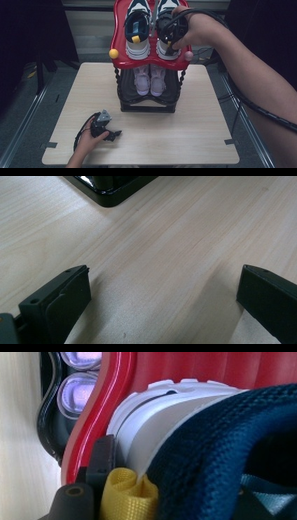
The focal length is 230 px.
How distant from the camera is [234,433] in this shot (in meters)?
0.066

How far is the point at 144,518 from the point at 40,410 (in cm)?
30.1

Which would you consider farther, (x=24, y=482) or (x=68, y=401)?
(x=24, y=482)

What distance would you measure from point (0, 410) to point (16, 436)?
0.052m

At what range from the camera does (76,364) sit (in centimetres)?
29.9

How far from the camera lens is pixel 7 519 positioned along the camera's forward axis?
41.3cm

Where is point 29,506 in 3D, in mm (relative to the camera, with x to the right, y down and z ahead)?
(-234, 139, 429)

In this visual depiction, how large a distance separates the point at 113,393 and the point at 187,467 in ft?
0.296

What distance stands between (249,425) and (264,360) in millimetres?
92

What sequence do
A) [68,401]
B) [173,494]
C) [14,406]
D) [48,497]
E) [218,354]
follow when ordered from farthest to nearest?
[48,497], [14,406], [68,401], [218,354], [173,494]

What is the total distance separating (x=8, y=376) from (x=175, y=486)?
408mm

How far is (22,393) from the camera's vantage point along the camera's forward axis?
15.14 inches

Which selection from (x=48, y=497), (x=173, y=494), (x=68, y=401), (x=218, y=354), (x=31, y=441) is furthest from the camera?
(x=48, y=497)

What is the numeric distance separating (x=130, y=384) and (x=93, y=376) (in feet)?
0.577

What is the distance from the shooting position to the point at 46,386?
396mm

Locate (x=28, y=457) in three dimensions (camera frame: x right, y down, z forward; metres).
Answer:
(-0.225, 0.040, 0.411)

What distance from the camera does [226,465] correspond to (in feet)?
0.206

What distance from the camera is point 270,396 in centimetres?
7.2

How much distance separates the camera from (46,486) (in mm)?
438

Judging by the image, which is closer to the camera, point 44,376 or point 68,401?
point 68,401

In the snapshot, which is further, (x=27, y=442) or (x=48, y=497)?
(x=48, y=497)

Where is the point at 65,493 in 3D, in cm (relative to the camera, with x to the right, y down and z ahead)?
(-2.6, 1.8, 6.9)

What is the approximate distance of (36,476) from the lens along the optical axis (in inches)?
16.74
